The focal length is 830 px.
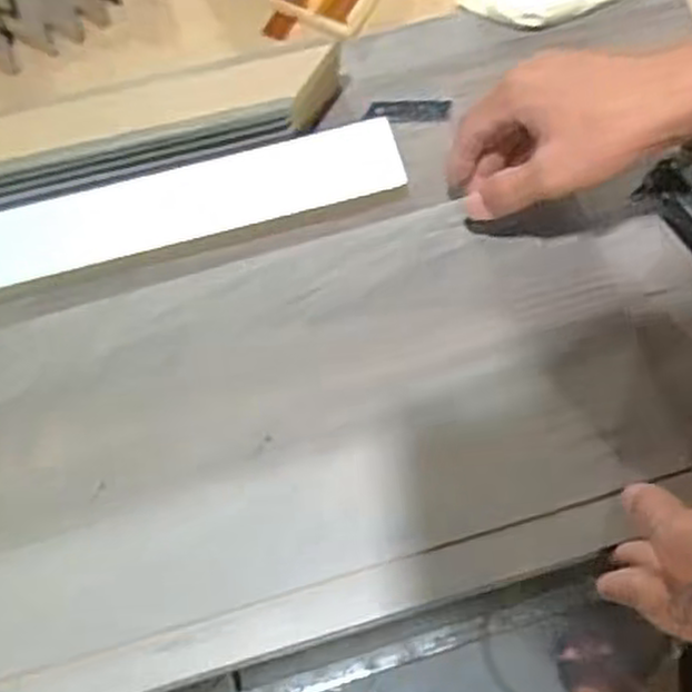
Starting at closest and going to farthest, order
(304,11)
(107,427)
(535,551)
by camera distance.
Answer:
(535,551) → (107,427) → (304,11)

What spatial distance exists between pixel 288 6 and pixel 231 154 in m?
0.138

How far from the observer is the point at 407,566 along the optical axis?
0.428m

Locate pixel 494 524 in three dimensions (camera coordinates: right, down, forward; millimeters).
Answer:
(81, 97, 436)

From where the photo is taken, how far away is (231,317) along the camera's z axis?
0.509 m

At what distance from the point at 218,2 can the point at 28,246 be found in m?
0.237

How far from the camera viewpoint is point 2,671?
41.4 centimetres

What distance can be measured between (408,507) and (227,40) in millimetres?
377

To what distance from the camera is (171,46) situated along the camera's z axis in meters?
0.652

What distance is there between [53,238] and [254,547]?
0.777ft

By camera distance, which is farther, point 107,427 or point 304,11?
point 304,11

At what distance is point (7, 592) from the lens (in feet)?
1.435

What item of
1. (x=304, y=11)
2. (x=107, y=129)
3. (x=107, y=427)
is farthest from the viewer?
(x=304, y=11)

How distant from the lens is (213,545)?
44.1cm

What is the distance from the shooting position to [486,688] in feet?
3.883

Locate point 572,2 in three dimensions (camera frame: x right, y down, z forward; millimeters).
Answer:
(155, -224, 611)

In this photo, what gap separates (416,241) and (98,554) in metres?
0.260

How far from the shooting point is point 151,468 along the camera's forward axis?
0.463 metres

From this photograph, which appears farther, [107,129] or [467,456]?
[107,129]

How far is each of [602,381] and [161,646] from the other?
284mm

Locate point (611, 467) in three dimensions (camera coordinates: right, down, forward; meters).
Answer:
(0.147, 0.067, 0.446)

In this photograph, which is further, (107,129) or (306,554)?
(107,129)

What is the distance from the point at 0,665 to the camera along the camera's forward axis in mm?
416
